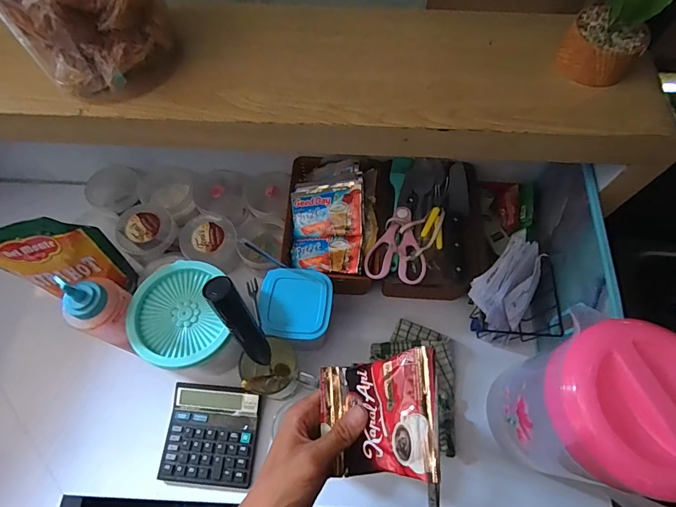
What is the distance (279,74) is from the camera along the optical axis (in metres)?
0.470

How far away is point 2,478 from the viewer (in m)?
0.641

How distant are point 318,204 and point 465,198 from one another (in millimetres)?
226

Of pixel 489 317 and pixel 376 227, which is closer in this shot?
pixel 489 317

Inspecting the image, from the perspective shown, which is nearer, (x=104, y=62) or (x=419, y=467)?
(x=419, y=467)

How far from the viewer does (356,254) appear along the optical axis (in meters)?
0.578

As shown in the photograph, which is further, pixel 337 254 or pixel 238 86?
pixel 337 254

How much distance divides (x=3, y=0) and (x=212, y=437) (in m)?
0.545

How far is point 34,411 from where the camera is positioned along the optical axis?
2.208 feet

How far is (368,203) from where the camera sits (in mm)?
612

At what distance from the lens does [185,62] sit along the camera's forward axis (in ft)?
1.567

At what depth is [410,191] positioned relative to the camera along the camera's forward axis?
0.628m

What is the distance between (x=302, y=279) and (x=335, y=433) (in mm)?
267

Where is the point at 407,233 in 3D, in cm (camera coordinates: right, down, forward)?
(10.3, -3.0, 59.1)

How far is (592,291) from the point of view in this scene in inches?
19.61

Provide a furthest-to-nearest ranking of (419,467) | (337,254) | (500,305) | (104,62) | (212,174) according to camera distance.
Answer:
(212,174) > (337,254) > (500,305) > (104,62) > (419,467)

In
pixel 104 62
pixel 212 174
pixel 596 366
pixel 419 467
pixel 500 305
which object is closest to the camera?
pixel 419 467

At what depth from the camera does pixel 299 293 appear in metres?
0.552

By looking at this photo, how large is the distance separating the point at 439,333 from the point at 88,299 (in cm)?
49.7

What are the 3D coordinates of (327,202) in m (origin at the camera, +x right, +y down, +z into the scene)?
(-0.015, -0.077, 0.602)

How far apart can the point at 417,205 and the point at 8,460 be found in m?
0.783

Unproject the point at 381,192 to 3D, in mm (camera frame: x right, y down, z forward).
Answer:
(70, -97, 635)

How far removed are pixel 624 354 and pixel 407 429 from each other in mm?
236
